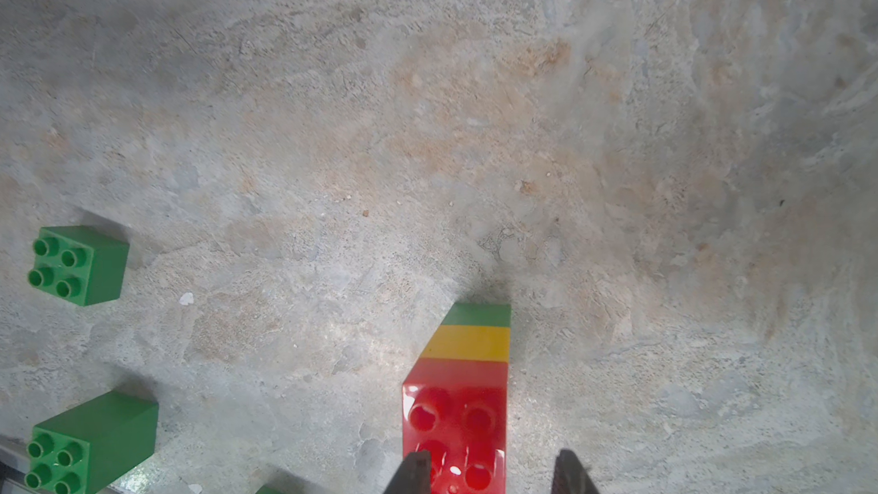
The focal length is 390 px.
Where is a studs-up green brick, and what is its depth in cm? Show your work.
Location: (88, 445)
Opposite edges: (74, 407), (109, 483)
Size in pixels = sqrt((109 - 74)**2 + (483 - 407)**2) = 84 px
Physical size ~ 4.4 cm
Depth = focal length * physical size / size in pixels = 390 * 4.4 / 84 = 20.4 cm
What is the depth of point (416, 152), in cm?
20.6
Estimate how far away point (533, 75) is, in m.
0.197
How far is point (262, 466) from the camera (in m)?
0.232
